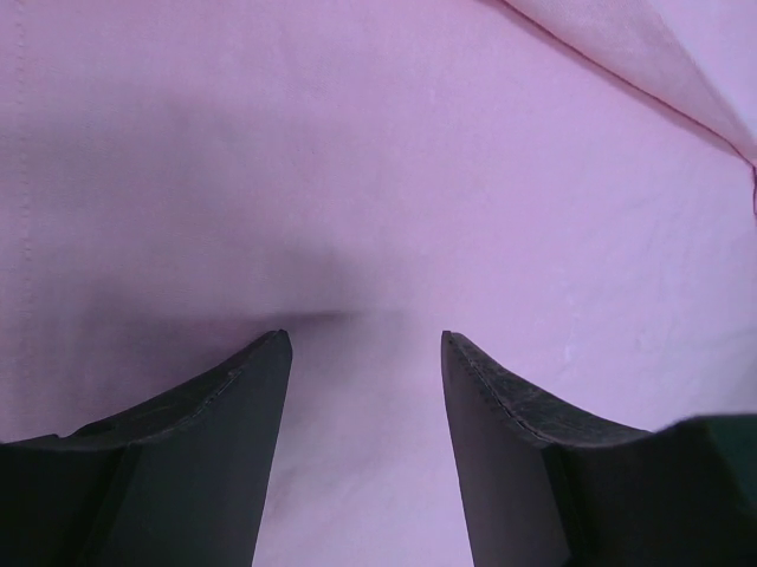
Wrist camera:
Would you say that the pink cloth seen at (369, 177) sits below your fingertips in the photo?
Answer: no
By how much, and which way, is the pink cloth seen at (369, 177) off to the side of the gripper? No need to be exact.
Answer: right 2 millimeters
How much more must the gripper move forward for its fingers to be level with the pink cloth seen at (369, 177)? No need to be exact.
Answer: roughly 46 millimeters
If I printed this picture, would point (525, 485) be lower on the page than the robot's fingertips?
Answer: yes
